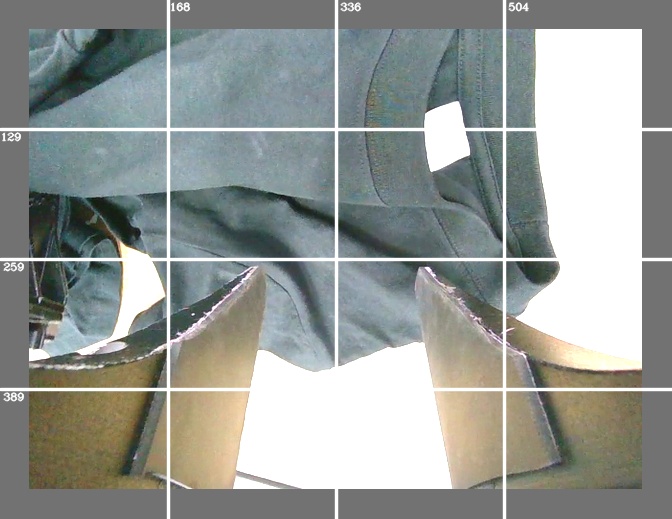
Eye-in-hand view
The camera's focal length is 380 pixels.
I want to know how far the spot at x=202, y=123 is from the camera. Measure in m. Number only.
0.220

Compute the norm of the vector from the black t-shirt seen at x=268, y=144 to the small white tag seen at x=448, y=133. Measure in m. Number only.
0.103

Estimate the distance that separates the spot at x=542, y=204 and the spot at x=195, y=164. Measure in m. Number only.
0.206

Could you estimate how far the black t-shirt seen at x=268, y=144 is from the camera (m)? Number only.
0.222

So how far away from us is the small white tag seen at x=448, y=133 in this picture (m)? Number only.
0.212

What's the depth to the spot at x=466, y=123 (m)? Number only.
0.209

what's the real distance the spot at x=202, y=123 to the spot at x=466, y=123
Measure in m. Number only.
0.151

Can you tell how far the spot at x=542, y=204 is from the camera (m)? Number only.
0.212

